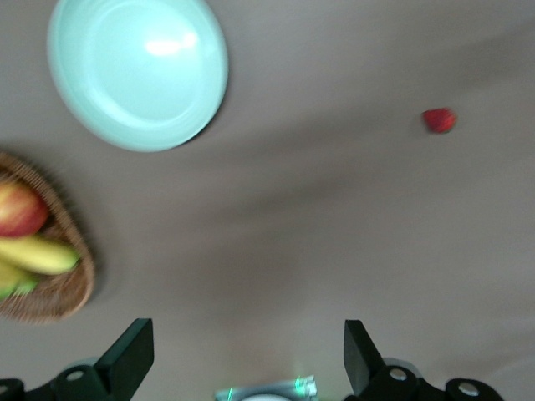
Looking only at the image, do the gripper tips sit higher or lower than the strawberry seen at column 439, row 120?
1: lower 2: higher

1

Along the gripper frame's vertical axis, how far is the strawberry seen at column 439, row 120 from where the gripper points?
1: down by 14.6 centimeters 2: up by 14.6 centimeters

2

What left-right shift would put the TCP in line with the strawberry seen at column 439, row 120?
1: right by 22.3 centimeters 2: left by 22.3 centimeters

1

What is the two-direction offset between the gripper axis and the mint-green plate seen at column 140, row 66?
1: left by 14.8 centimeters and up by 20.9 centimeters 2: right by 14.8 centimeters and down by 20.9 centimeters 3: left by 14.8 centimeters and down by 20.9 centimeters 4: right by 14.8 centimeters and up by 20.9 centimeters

1

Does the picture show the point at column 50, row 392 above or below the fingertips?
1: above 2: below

2

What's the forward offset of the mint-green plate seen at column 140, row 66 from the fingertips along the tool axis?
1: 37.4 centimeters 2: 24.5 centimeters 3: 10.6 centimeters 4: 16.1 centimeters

2

